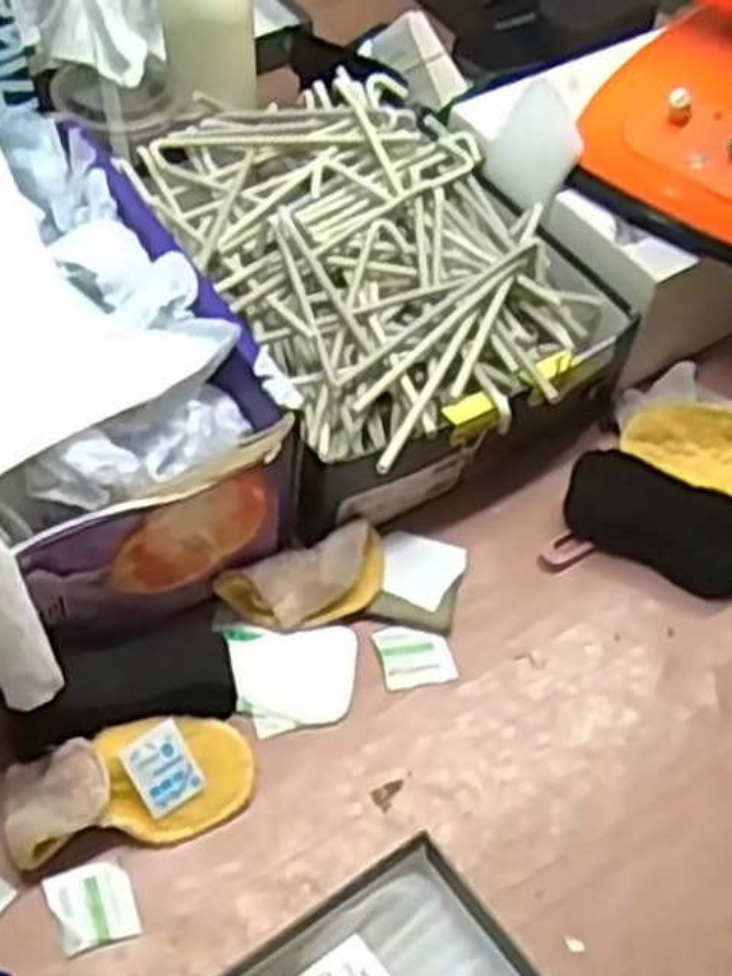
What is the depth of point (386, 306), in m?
0.769
